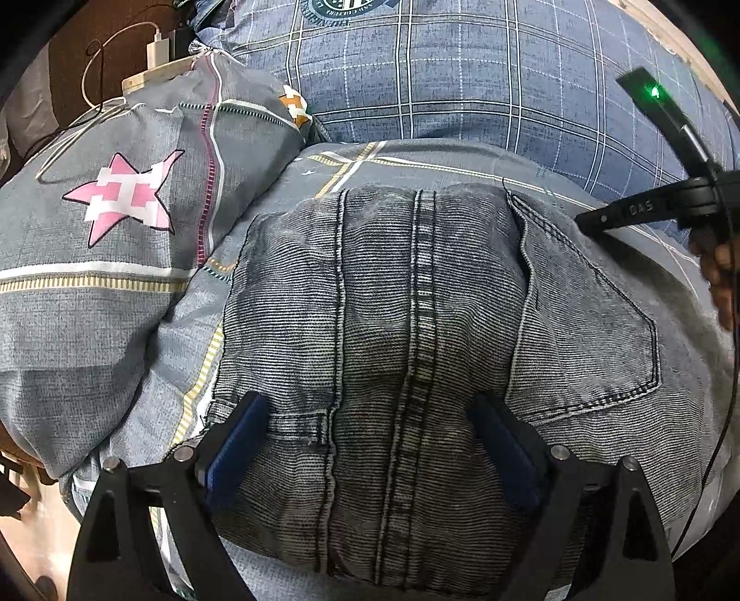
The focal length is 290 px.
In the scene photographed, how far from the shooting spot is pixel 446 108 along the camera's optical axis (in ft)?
0.981

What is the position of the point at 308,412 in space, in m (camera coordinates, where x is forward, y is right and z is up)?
(0.093, -0.021, -0.033)

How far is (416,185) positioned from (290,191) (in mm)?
123

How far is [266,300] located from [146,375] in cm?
10.0

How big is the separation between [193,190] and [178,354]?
119mm

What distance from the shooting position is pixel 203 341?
0.140 metres

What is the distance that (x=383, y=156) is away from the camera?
0.292 m

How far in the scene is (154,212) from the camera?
0.473ft

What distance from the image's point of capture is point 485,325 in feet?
0.323

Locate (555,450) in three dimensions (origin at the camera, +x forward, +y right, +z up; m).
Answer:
(0.062, 0.053, -0.038)

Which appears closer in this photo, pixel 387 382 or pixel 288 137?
pixel 387 382

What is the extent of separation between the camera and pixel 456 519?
0.223 feet

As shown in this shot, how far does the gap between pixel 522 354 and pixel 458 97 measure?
14.48 inches

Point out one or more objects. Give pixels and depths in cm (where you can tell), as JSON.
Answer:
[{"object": "back pocket", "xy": [588, 333], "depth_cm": 10.9}, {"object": "grey denim jeans", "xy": [416, 323], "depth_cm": 10.1}, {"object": "white charger", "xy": [159, 46]}, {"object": "pink star", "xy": [124, 203]}]

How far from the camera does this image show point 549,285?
0.112 metres

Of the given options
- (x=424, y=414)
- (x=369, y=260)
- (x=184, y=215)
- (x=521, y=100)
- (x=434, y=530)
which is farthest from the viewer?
(x=521, y=100)

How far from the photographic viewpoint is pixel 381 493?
75 millimetres

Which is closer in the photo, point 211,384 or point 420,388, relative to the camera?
point 420,388
